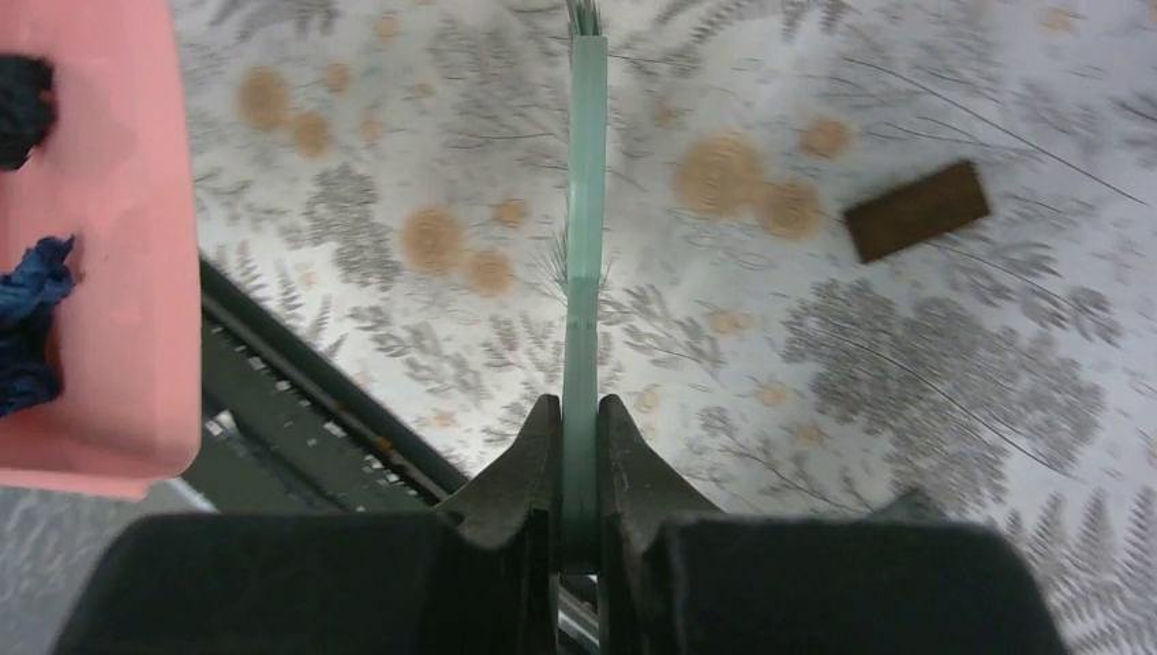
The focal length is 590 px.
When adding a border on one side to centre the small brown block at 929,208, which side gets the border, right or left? right
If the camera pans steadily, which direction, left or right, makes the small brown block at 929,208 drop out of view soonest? left
